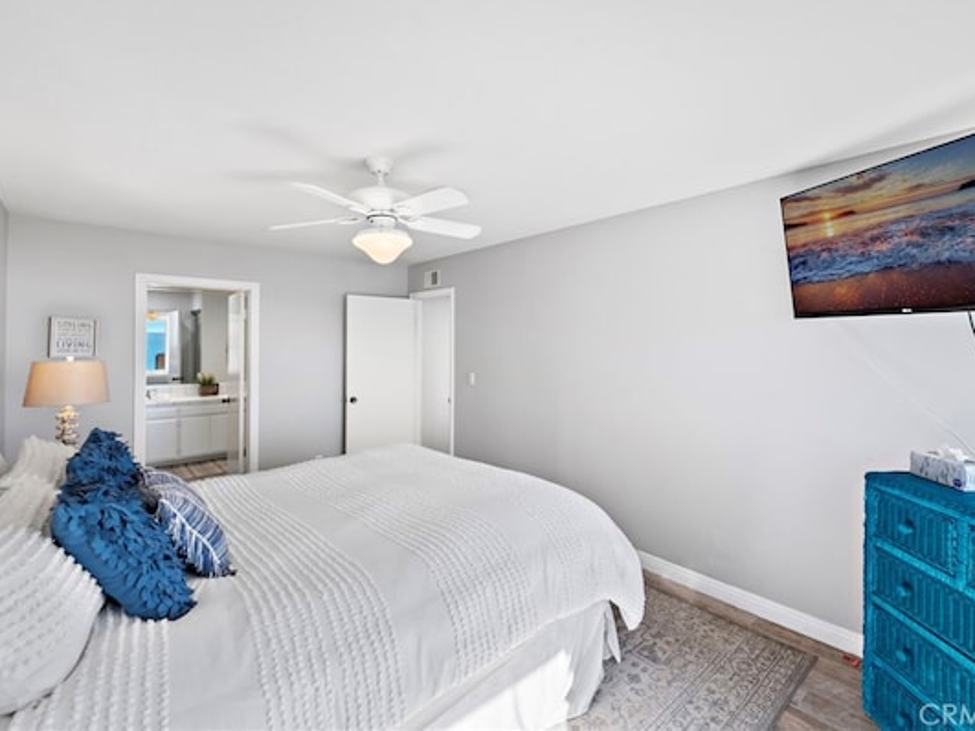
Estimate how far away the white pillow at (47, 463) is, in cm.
205.0
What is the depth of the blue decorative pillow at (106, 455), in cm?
183.0
